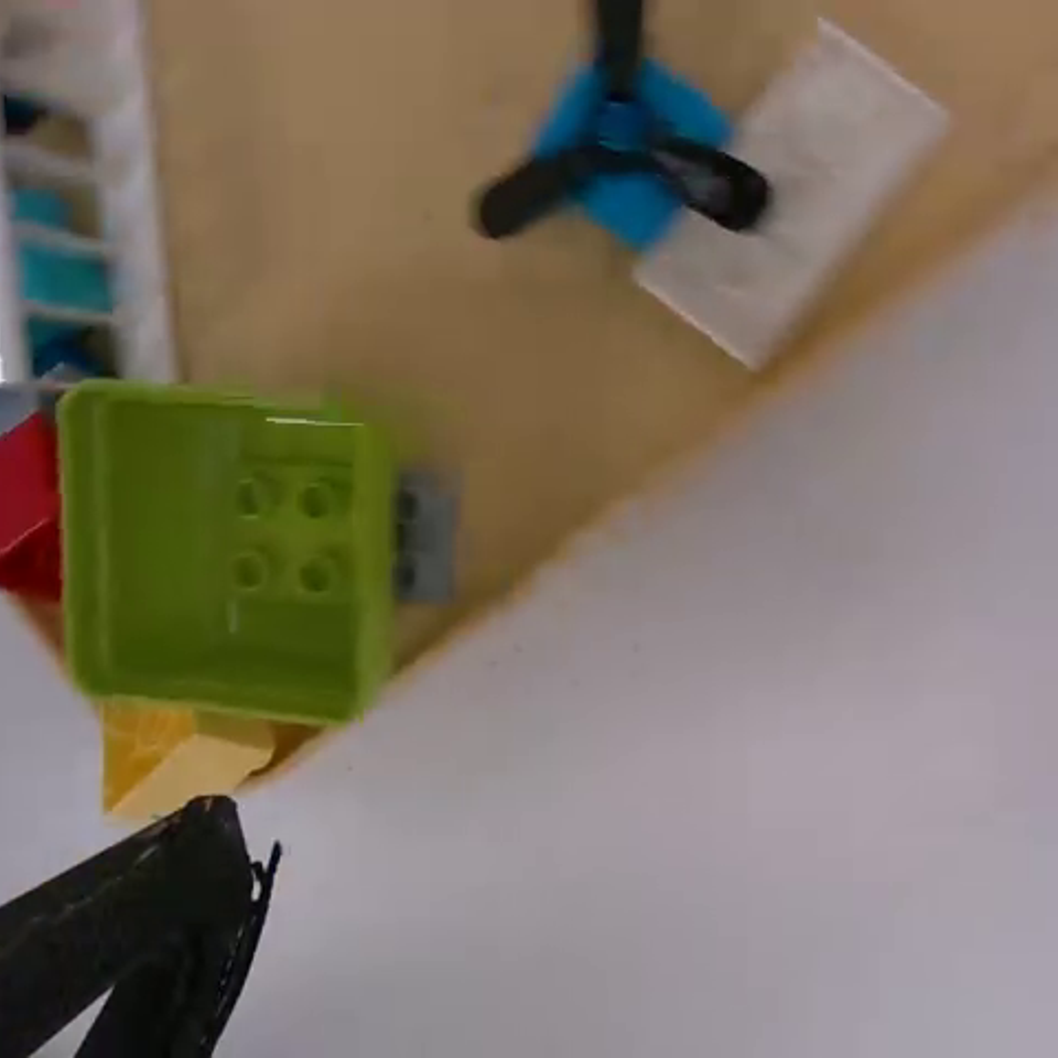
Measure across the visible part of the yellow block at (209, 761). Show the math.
Real size ≈ 3.6 cm
Opposite edges: (104, 761), (267, 761)
Size in the image = 267 - 104 = 163 px
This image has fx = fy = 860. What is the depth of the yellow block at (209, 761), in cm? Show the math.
Depth = focal length × real size / size in the image = 860 × 3.6 / 163 = 19.0 cm
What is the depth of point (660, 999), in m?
0.220
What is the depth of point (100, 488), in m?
0.173
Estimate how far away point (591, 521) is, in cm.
20.2
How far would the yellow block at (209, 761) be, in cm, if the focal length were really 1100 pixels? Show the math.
Depth = focal length × real size / size in the image = 1100 × 3.6 / 163 = 24.3 cm
